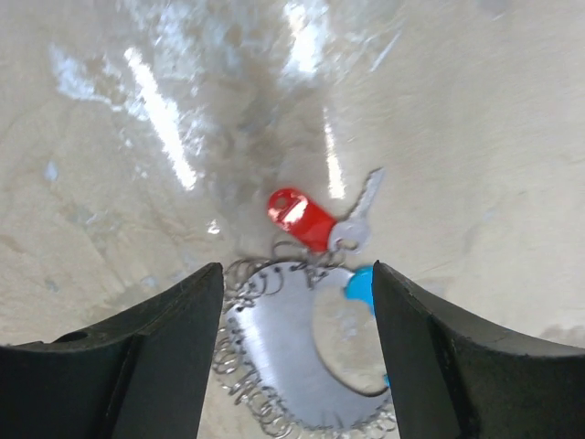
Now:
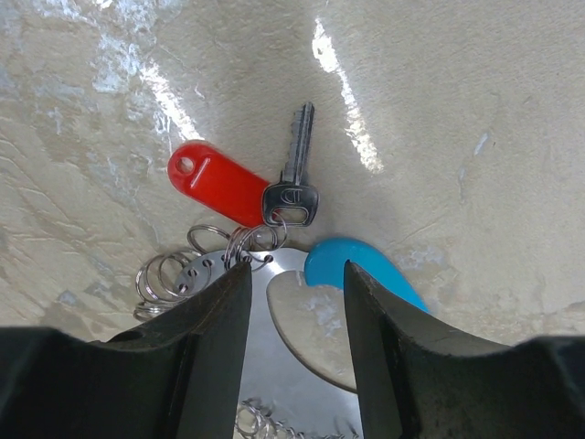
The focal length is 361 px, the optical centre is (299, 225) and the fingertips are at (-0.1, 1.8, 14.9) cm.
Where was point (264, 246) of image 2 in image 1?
[323, 264]
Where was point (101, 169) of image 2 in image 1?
[218, 187]
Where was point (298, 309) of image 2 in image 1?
[328, 316]
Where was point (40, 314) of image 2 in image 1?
[120, 291]
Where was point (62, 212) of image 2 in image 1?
[174, 213]
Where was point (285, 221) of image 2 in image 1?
[343, 248]
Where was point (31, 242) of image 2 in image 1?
[139, 232]
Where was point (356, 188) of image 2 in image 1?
[395, 233]
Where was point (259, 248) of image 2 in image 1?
[319, 265]
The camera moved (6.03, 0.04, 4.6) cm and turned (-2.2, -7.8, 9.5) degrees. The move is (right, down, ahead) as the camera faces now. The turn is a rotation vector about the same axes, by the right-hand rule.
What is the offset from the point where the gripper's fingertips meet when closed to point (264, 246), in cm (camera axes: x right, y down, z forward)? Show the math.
Same point in image 1: (323, 264)
Lens distortion: small
With the camera's turn undone = (323, 264) rotated by (2.2, 7.8, -9.5) degrees = (378, 242)
Disparity in x = 378 - 264 = 114 px
Pixels from centre = 378 - 299 = 79 px
Depth = (focal length * move right - pixels from centre * move ahead) / disparity = (361 * 6.03 - 79 * 4.6) / 114 = (2176.83 - 363.4) / 114 = 1813.43 / 114 = 15.9 cm
Right of the camera = (x - centre x) * depth / focal length = (264 - 299) * 15.9 / 361 = -1.5 cm
Down from the camera = (y - centre y) * depth / focal length = (246 - 225) * 15.9 / 361 = 0.9 cm
Offset = (right, down, depth) - fingertips = (-1.5, 0.9, 15.9) - (-0.1, 1.8, 14.9) = (-1.4, -0.9, 1.0) cm
Between the fingers? maybe
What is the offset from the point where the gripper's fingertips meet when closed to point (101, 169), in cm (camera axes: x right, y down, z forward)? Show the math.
Same point in image 1: (218, 187)
Lens distortion: small
With the camera's turn undone = (218, 187) rotated by (2.2, 7.8, -9.5) degrees = (262, 184)
Disparity in x = 262 - 101 = 161 px
Pixels from centre = 262 - 299 = -37 px
Depth = (focal length * move right - pixels from centre * move ahead) / disparity = (361 * 6.03 - (-37) * 4.6) / 161 = (2176.83 - (-170.2)) / 161 = 2347.03 / 161 = 14.6 cm
Right of the camera = (x - centre x) * depth / focal length = (101 - 299) * 14.6 / 361 = -8.0 cm
Down from the camera = (y - centre y) * depth / focal length = (169 - 225) * 14.6 / 361 = -2.3 cm
Offset = (right, down, depth) - fingertips = (-8.0, -2.3, 14.6) - (-0.1, 1.8, 14.9) = (-7.9, -4.1, -0.3) cm
Between the fingers? no
